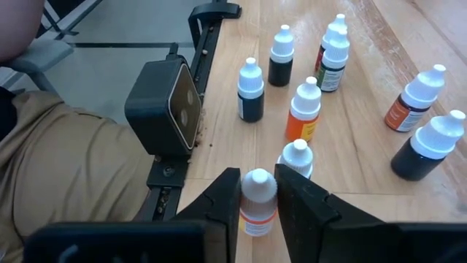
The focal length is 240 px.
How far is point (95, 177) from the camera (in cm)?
41.5
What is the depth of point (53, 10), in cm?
205.6
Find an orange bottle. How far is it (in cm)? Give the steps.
Location: (305, 103)
Opposite edges: (290, 106), (318, 112)
Size in pixels = √((318 − 290)² + (112 − 106)²) = 29 px
True size ≈ 1.7 cm
Distance = focal length × true size / size in pixels = 240 × 1.7 / 29 = 14.1 cm
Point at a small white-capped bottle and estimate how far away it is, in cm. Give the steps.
Location: (295, 157)
Opposite edges: (284, 148), (311, 162)
Size in pixels = √((311 − 284)² + (162 − 148)²) = 30 px
True size ≈ 1.4 cm
Distance = focal length × true size / size in pixels = 240 × 1.4 / 30 = 11.2 cm
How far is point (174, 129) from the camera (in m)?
0.133
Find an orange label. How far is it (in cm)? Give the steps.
Location: (300, 128)
Opposite edges: (287, 126), (314, 130)
Size in pixels = √((314 − 287)² + (130 − 126)²) = 27 px
True size ≈ 1.7 cm
Distance = focal length × true size / size in pixels = 240 × 1.7 / 27 = 15.1 cm
